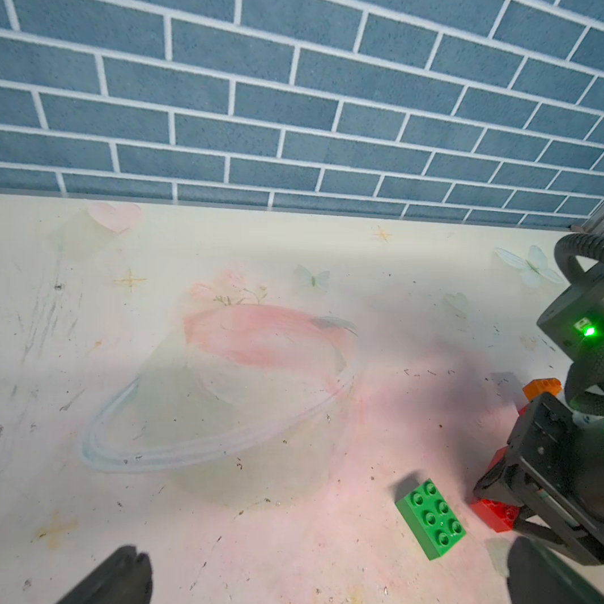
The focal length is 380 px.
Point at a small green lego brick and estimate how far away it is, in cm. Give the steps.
Location: (436, 527)
Opposite edges: (412, 532), (450, 508)
Apparent span = sqrt((450 - 412)^2 + (532 - 508)^2) = 45 px
True span ≈ 3.5 cm
Depth = focal length * true span / apparent span = 380 * 3.5 / 45 = 29.6 cm
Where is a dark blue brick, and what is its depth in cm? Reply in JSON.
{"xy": [530, 29], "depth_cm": 42.3}
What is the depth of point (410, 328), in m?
0.438
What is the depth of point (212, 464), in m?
0.301
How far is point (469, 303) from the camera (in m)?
0.492
